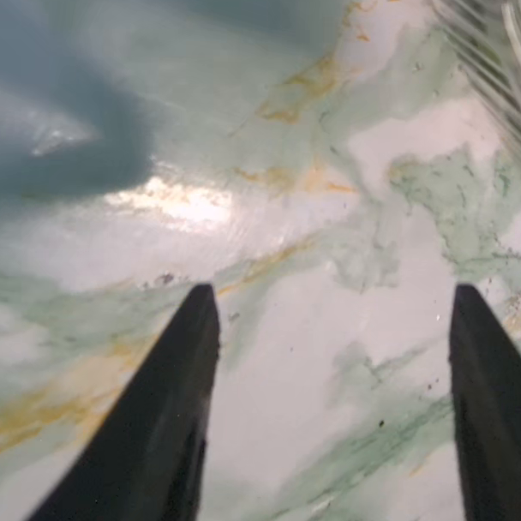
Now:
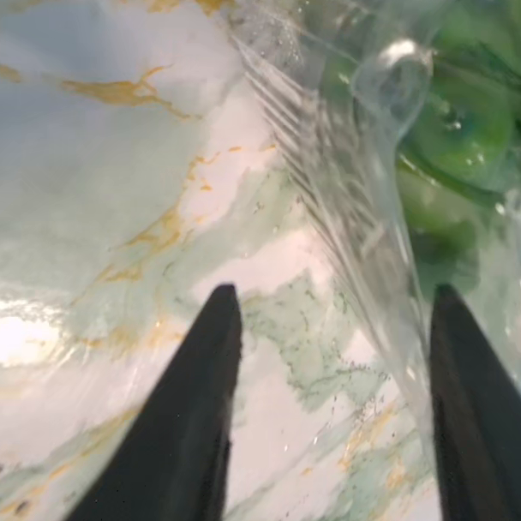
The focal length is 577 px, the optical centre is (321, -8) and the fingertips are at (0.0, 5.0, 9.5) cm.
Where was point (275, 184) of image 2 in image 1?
[436, 46]
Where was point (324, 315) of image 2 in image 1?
[482, 195]
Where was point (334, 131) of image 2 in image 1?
out of view
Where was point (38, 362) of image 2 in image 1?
[201, 186]
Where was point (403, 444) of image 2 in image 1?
out of view
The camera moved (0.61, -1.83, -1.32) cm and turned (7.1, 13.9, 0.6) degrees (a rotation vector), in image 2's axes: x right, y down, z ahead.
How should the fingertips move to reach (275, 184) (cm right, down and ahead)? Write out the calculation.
Match in image 1: (436, 46)
Lens distortion: small, but non-square pixels can throw off triangulation
Depth by eye ≈ 15.3 cm
Right of the camera ≈ -1.2 cm
Down from the camera ≈ 4.8 cm
Offset = (right, down, depth) - fingertips = (-1.2, 4.8, 15.3) - (0.0, 5.0, 9.5) = (-1.2, -0.2, 5.8) cm
If I closed now, would that point be between the fingertips? no
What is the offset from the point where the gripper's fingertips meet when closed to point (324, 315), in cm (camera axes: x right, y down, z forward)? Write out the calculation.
Match in image 1: (482, 195)
Lens distortion: small, but non-square pixels can throw off triangulation
Depth by eye ≈ 18.1 cm
Right of the camera ≈ 0.1 cm
Down from the camera ≈ 9.5 cm
Offset = (right, down, depth) - fingertips = (0.1, 9.5, 18.1) - (0.0, 5.0, 9.5) = (0.1, 4.5, 8.6) cm
If I closed now, would that point be between the fingertips? no
